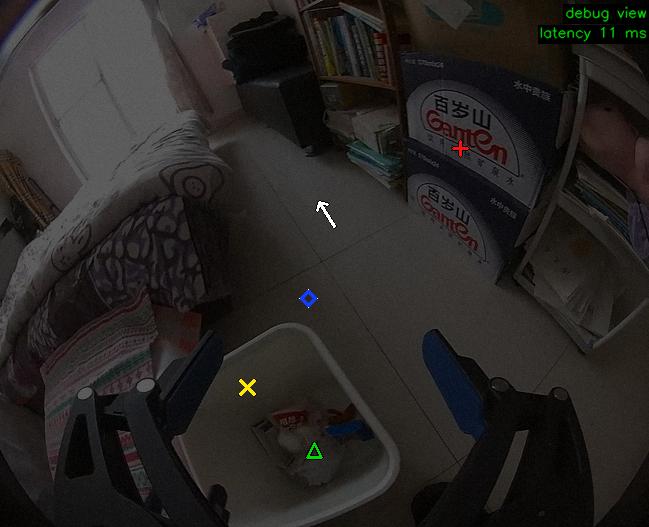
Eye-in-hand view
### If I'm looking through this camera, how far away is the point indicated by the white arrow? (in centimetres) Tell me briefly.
Looks like 85.4 cm.

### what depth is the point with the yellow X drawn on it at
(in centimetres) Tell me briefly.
The point with the yellow X drawn on it sits about 32.0 cm away.

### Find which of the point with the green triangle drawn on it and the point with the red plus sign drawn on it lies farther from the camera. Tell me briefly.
Looks like the point with the red plus sign drawn on it.

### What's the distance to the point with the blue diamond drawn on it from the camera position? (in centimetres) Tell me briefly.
62.5 cm from the camera.

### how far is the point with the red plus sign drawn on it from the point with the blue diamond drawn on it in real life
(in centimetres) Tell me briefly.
Just about 50.1 cm.

